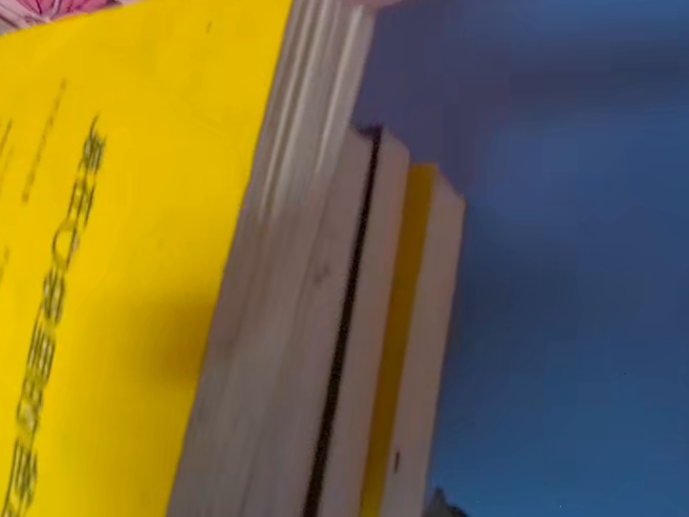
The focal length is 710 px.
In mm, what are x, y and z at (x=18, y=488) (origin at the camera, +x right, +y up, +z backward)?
(-64, -42, -134)

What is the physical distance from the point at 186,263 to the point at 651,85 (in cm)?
10.8

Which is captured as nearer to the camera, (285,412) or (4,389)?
(285,412)

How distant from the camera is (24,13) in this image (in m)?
0.623

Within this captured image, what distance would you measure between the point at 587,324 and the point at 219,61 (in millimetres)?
88

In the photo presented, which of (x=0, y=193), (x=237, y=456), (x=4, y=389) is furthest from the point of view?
(x=0, y=193)

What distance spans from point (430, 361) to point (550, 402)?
0.023m

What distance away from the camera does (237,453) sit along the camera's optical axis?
0.117 metres

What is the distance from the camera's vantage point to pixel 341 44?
0.131 m

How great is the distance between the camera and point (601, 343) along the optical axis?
158 mm

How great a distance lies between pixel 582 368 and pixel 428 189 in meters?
0.045

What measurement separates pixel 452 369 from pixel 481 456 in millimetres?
18

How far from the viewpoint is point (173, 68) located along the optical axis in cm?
13.5

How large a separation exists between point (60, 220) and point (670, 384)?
120mm

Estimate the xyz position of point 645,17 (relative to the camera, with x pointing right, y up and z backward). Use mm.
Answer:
(63, 51, -173)

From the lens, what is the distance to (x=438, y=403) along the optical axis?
0.172 meters

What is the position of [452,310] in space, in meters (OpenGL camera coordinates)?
(0.022, -0.010, -0.177)

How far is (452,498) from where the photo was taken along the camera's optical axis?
6.47 inches

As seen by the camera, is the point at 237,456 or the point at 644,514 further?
the point at 644,514

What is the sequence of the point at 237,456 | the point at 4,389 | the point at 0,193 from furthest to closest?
the point at 0,193
the point at 4,389
the point at 237,456

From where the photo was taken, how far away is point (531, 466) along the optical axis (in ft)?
0.518

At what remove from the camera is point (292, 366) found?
0.125 m

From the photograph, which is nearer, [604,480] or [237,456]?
[237,456]
